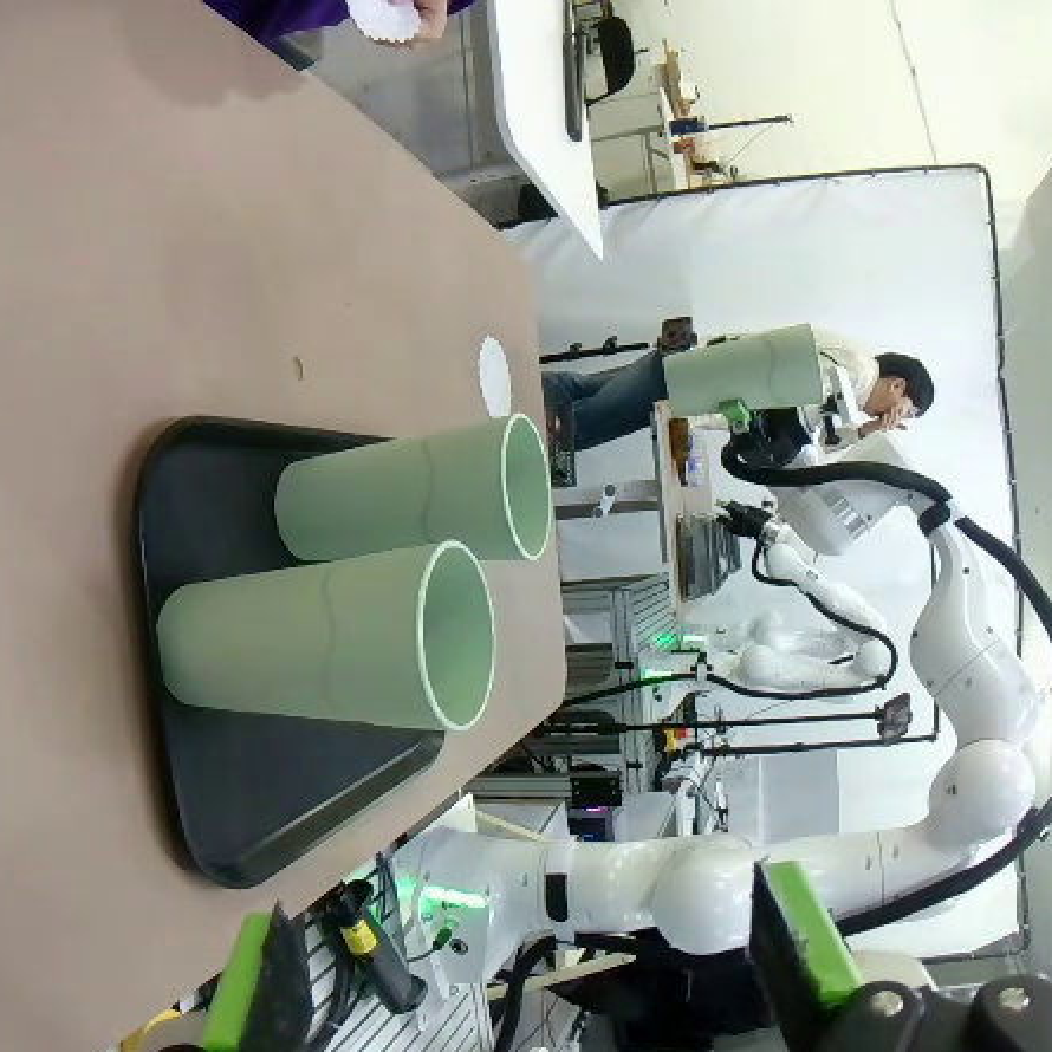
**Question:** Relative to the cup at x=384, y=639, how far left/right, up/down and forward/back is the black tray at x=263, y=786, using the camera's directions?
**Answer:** left: 4.2in, down: 4.0in and forward: 6.1in

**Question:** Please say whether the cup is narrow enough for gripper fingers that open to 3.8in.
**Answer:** yep

